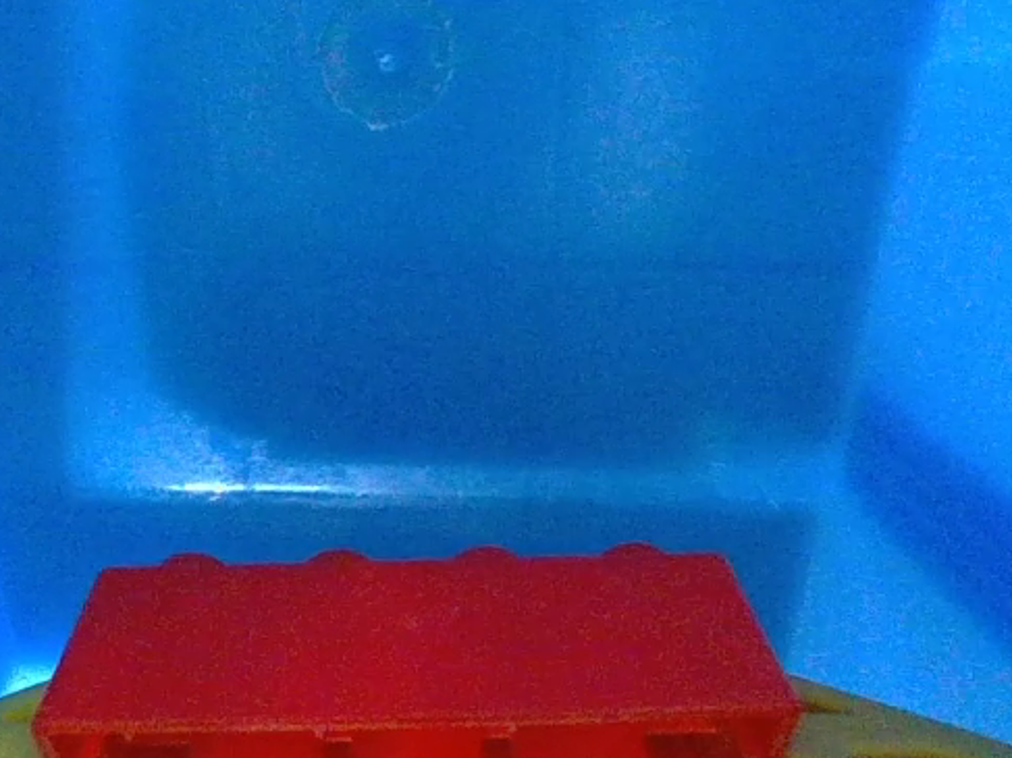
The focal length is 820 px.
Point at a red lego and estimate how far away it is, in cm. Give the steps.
Location: (481, 727)
Edges: (34, 725), (792, 725)
Apparent size = 792 - 34 = 758 px
Physical size: about 6.3 cm
Depth = focal length * physical size / apparent size = 820 * 6.3 / 758 = 6.8 cm
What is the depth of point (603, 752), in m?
0.069
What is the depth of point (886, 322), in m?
0.103
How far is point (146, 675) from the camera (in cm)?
6.9
